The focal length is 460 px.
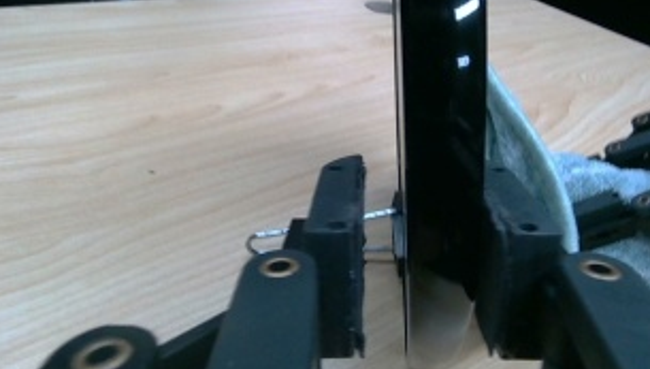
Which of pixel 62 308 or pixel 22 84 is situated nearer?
pixel 62 308

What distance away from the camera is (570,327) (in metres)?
0.064

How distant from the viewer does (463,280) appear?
0.089m

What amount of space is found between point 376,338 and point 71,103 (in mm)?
254

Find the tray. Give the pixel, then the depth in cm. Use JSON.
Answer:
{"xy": [437, 126], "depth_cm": 7.8}

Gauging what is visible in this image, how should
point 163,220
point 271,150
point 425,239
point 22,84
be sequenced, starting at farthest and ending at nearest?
1. point 22,84
2. point 271,150
3. point 163,220
4. point 425,239

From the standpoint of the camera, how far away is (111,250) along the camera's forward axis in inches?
8.75

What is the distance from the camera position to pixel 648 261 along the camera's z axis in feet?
0.621

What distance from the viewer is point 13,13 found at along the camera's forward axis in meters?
0.424

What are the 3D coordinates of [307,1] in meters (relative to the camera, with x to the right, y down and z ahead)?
(-0.019, -0.212, 0.531)

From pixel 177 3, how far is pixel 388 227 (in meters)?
0.368

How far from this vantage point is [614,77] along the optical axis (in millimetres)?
431

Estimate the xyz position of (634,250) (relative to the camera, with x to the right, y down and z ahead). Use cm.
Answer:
(13.5, 2.9, 19.0)

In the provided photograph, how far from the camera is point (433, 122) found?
7.8 centimetres

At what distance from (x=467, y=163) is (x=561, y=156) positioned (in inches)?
6.26

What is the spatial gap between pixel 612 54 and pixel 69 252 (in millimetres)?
540

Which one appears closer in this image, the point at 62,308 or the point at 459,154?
the point at 459,154

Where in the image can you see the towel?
(521,150)

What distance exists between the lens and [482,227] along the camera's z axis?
3.29 inches
